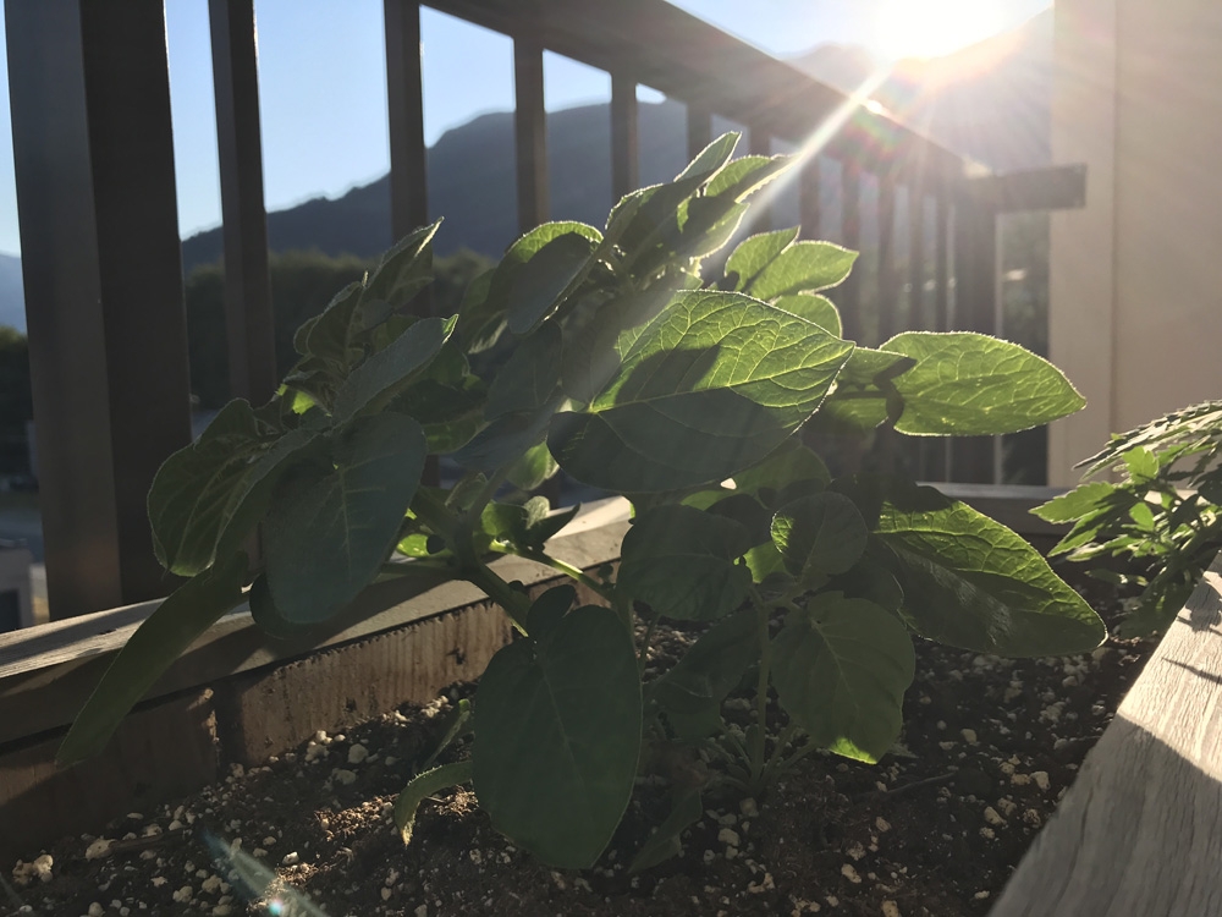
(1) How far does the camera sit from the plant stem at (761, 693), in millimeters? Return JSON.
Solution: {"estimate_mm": 396}
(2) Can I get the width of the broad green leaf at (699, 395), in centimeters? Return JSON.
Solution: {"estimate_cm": 4.6}
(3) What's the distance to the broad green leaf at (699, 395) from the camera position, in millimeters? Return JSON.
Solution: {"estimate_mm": 333}
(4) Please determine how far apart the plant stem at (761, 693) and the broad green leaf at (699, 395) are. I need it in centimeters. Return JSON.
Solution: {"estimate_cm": 11.3}
